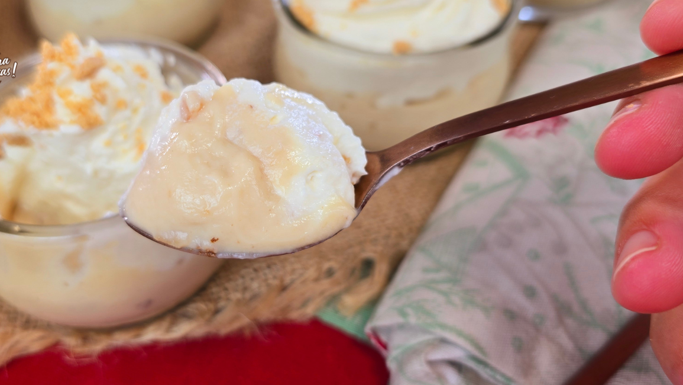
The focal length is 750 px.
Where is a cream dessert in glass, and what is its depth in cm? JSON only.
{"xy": [70, 182], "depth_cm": 21.5}
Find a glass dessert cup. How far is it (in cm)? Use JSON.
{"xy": [78, 250], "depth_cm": 20.0}
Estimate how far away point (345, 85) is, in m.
0.248
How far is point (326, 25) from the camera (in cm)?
24.7
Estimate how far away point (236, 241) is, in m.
0.174
